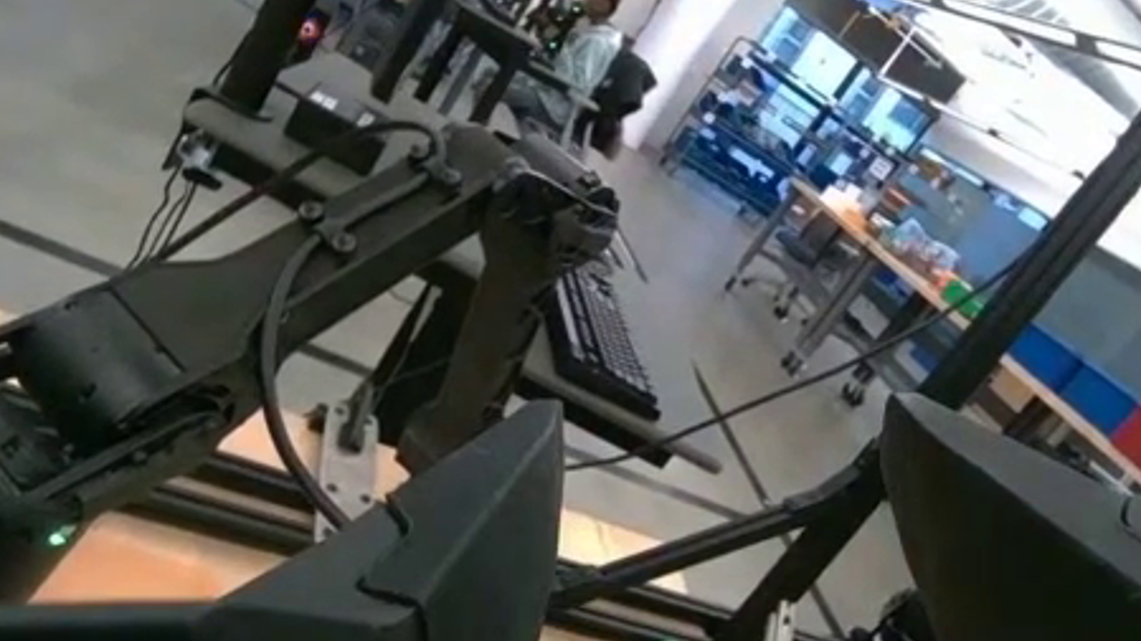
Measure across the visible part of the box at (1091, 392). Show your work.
True size ≈ 27.5 cm
Endpoints: (1071, 376), (1125, 421)
Size in pixels = √((1125 - 1071)² + (421 - 376)²) = 70 px
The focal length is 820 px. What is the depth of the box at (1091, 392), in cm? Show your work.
Depth = focal length · true size / size in pixels = 820 · 27.5 / 70 = 322.1 cm
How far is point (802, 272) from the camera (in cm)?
543.0
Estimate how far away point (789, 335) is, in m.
5.383
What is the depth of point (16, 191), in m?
2.224
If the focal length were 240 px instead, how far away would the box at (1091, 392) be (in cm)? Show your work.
Depth = focal length · true size / size in pixels = 240 · 27.5 / 70 = 94.3 cm
